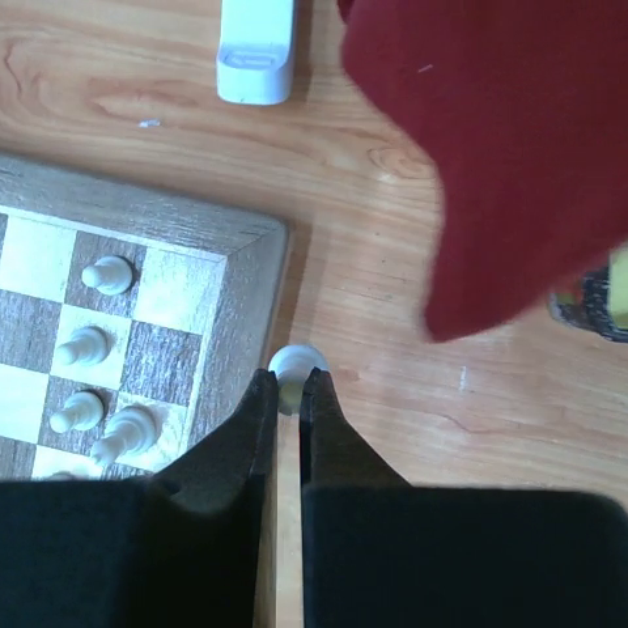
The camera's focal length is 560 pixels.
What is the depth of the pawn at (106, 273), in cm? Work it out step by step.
True size ~ 1.8 cm
Opposite edges: (90, 265), (130, 285)
Size in pixels = sqrt((130 - 90)**2 + (285 - 265)**2) = 45 px
Depth = focal length * true size / size in pixels = 560 * 1.8 / 45 = 22.4 cm
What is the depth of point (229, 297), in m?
0.227
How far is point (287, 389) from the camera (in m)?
0.128
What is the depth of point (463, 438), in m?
0.253
